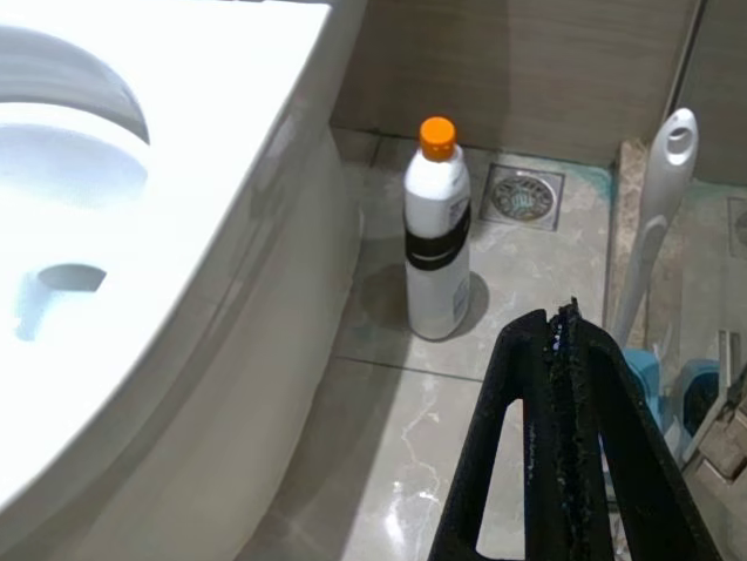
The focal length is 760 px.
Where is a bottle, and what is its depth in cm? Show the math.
Position in the image: (436, 178)
Edge pixels: (406, 228), (469, 228)
Size in the image = 469 - 406 = 63 px
Real size ≈ 5.9 cm
Distance = focal length × real size / size in the image = 760 × 5.9 / 63 = 71.2 cm
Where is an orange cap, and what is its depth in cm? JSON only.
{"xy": [436, 132], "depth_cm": 63.7}
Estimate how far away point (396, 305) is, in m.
0.83
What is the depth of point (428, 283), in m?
0.72
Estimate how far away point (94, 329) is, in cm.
36.9
